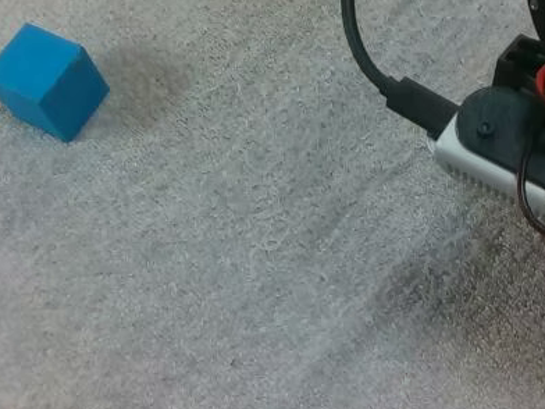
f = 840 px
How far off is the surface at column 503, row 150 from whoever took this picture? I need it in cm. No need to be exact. 26cm
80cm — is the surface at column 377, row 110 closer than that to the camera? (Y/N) Y
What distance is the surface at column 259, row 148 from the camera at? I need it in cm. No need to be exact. 46cm
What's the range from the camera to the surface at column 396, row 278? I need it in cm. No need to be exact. 41cm
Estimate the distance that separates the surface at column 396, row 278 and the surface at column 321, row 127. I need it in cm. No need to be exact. 10cm
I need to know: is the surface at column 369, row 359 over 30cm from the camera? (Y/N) Y
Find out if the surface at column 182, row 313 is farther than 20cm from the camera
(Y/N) Y
